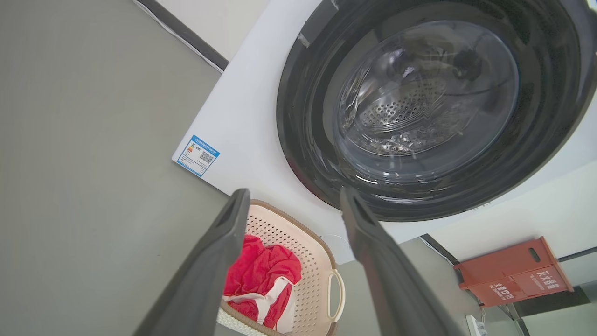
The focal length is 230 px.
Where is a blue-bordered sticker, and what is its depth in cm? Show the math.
Position in the image: (197, 157)
Endpoints: (185, 148), (210, 165)
Apparent size = sqrt((210 - 185)^2 + (165 - 148)^2) = 30 px
True size: about 7.1 cm
Depth = focal length * true size / apparent size = 230 * 7.1 / 30 = 54.4 cm
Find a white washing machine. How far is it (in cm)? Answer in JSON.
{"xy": [465, 97], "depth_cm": 42.4}
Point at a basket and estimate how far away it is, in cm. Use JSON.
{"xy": [272, 225], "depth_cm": 59.6}
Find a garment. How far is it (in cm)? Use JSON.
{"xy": [264, 273], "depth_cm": 55.0}
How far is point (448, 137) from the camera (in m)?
0.484
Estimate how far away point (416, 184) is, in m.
0.543
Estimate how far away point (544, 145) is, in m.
0.400
